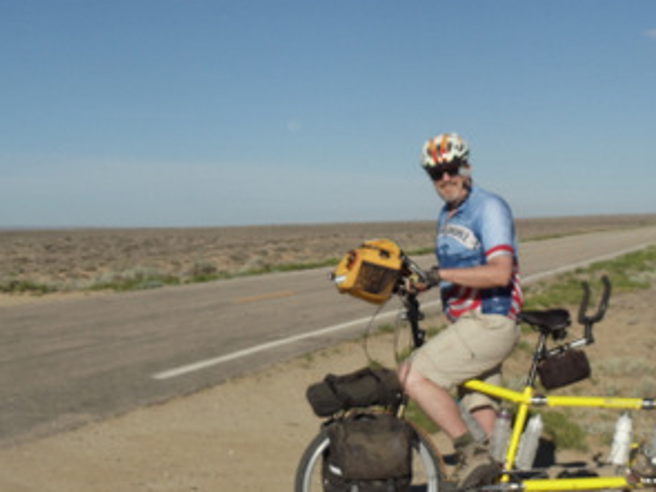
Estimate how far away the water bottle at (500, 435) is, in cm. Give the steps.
Opposite edges: (507, 407), (497, 461)
True span ~ 30.3 cm
Span in pixels = sqrt((507 - 497)**2 + (461 - 407)**2) = 55 px
Focal length ~ 1060 px
Depth = focal length * true span / span in pixels = 1060 * 30.3 / 55 = 584.0 cm
